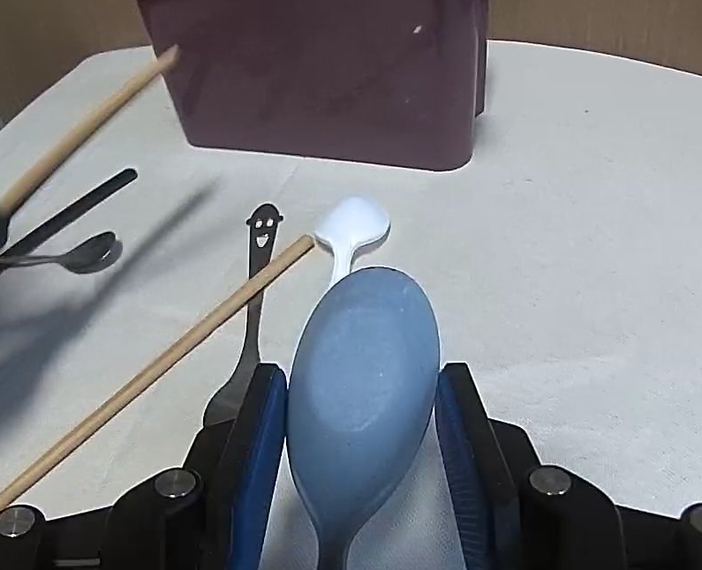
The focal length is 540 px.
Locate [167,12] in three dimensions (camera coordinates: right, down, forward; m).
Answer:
(-0.097, -0.140, 0.246)

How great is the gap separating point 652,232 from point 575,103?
4.64 inches

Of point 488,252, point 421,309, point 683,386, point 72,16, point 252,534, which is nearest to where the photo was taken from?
point 252,534

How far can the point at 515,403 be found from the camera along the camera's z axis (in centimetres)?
17.9

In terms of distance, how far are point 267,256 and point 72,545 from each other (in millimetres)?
183

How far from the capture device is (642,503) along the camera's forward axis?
0.481 feet

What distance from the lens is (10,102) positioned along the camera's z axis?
57.8 centimetres

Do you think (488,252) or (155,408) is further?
(488,252)

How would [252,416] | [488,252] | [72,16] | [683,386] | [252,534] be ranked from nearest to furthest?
[252,534], [252,416], [683,386], [488,252], [72,16]

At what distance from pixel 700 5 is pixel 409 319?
1.129ft

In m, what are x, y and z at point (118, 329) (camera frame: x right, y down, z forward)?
(-0.101, 0.021, 0.223)

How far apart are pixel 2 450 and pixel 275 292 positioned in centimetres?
13.8

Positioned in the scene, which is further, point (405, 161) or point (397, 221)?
point (405, 161)

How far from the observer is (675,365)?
0.177m

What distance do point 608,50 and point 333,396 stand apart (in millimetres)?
353

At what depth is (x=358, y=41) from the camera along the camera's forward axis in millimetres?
228

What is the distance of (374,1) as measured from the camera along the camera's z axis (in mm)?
209

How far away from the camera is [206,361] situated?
0.208 metres

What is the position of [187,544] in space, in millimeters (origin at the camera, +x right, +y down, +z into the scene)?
(-24, 39, 72)

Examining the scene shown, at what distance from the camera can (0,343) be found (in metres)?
0.224

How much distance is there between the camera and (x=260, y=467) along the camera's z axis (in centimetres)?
9.2

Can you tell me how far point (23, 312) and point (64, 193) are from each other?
9.8 centimetres
